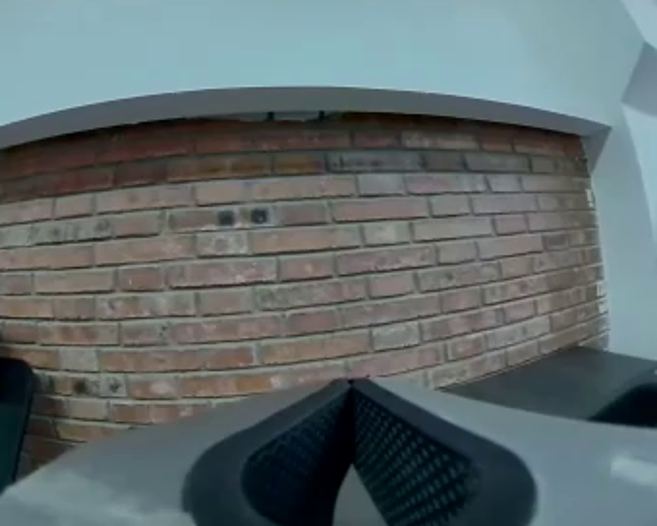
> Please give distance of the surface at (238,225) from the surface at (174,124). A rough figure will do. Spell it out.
two hundred eighty-four millimetres
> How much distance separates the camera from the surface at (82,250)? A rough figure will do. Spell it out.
five hundred forty-one millimetres
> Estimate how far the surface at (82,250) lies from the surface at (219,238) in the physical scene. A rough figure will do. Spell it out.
three hundred twenty-four millimetres
